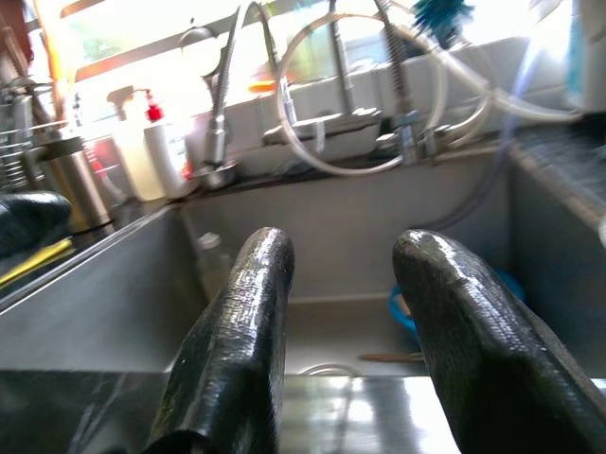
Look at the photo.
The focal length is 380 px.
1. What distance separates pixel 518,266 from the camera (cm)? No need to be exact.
49 cm
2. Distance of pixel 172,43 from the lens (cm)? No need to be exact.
65 cm
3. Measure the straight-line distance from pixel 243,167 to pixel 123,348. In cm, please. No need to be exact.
35 cm
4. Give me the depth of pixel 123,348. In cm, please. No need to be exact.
51 cm
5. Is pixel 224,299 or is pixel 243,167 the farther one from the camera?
Pixel 243,167
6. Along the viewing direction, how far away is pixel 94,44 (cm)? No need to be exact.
69 cm
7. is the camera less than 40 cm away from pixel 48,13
No
